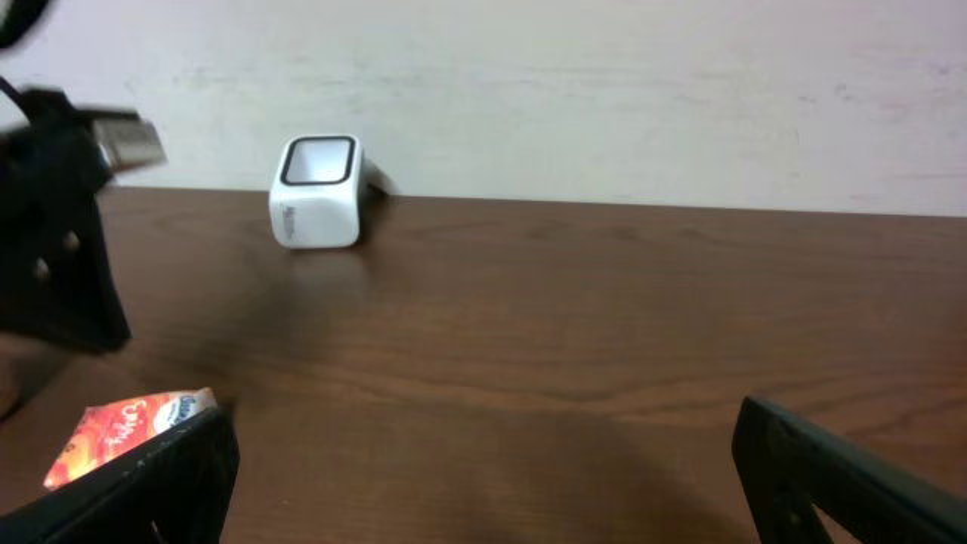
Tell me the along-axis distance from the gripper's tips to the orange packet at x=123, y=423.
0.140 metres.
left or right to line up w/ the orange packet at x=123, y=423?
Left.
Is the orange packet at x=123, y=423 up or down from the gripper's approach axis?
Down.
